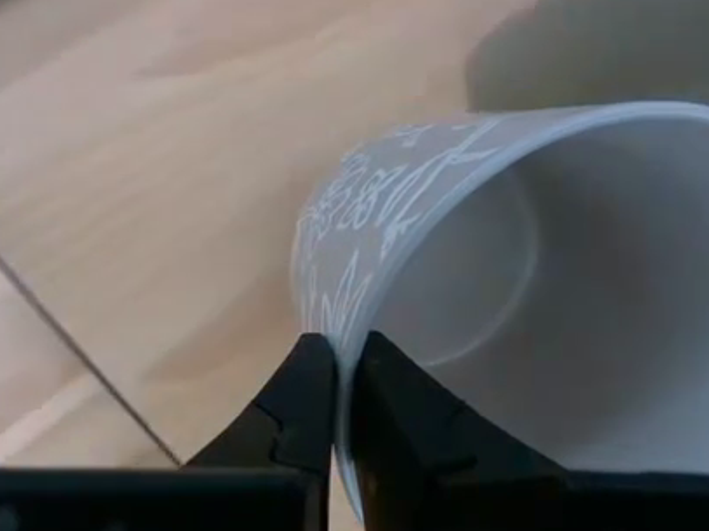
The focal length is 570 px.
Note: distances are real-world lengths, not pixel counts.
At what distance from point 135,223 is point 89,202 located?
0.061 feet

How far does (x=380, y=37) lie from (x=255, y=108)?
0.064 m

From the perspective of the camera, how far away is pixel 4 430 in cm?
22.2

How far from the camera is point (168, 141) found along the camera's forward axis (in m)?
0.213

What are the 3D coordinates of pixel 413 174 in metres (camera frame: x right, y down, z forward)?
(0.012, -0.019, 0.120)

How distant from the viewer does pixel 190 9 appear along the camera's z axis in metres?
0.237

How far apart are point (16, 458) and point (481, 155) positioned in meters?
0.229

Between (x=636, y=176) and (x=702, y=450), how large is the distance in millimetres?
66

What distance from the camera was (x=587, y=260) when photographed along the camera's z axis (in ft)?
0.567

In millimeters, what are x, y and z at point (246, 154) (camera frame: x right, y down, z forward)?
(-44, -45, 224)

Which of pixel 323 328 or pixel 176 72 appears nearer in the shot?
pixel 323 328

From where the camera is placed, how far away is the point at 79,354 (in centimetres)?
23.1

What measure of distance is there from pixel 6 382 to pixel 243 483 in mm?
237

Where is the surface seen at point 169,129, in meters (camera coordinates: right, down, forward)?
(-0.073, -0.053, 0.213)

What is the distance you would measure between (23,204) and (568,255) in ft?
0.670

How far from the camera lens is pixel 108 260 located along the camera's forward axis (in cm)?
20.3

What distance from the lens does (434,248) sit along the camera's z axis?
0.178m

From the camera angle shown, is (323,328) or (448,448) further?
(323,328)

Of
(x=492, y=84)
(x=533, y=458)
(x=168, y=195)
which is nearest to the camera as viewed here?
(x=533, y=458)

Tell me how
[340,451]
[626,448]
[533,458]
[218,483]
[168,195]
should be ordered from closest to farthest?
[218,483] → [533,458] → [340,451] → [626,448] → [168,195]

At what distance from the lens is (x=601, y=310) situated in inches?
6.69

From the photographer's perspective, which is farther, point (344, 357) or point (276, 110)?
point (276, 110)

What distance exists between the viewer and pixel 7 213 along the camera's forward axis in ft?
0.705
